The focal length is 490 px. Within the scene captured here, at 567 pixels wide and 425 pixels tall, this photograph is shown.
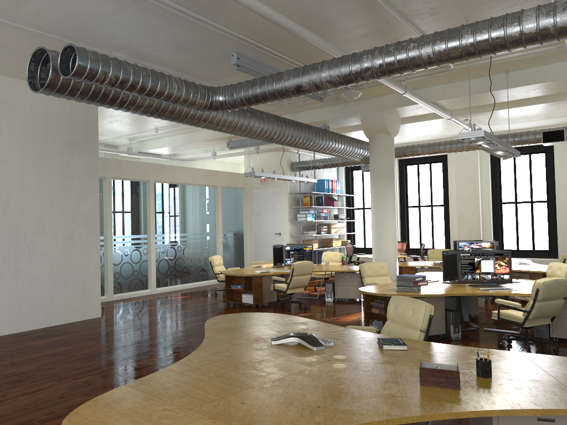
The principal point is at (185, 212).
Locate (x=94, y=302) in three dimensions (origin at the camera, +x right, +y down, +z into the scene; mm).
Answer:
(-1803, 1783, 9730)

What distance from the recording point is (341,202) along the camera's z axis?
59.4ft

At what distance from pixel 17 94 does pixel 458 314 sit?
805 cm

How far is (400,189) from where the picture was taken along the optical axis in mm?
16907

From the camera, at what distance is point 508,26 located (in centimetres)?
449

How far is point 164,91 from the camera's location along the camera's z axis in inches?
238

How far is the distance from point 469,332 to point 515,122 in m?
8.27

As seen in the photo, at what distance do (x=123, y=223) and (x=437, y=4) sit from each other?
8.45 metres

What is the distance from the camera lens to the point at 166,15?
243 inches

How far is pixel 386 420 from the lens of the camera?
2598mm

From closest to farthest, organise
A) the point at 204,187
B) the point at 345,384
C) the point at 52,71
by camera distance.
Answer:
1. the point at 345,384
2. the point at 52,71
3. the point at 204,187

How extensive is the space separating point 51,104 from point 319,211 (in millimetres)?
9855

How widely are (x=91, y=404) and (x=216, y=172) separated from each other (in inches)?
500

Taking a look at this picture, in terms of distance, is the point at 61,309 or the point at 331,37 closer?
the point at 331,37

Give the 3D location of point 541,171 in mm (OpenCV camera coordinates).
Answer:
(14752, -1707, 20325)

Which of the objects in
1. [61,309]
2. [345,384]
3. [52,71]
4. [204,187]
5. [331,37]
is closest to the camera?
[345,384]

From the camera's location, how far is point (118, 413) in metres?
2.76

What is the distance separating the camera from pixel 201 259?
14.7m

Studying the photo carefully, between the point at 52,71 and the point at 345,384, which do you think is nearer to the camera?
the point at 345,384

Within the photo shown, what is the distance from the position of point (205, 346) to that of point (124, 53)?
4.96m

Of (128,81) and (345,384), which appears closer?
(345,384)

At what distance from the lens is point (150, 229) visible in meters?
13.1

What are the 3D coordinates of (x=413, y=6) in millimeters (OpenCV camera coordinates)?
(2808, -2541, 6049)
